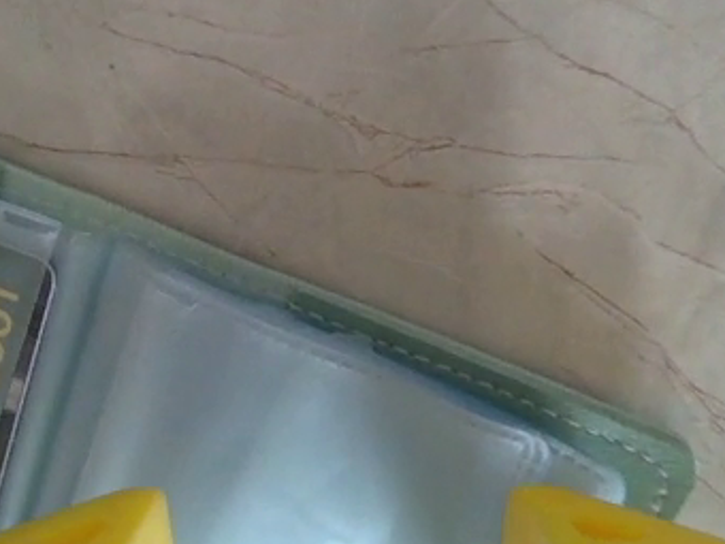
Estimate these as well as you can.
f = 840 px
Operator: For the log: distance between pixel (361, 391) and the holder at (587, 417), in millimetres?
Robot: 32
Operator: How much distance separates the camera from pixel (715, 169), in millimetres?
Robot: 108
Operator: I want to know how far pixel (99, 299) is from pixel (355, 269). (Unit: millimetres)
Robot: 36
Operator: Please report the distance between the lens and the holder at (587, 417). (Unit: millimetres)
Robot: 118
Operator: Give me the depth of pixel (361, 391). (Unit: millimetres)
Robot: 112
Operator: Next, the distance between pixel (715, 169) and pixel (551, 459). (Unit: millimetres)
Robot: 43
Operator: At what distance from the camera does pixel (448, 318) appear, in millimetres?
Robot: 116
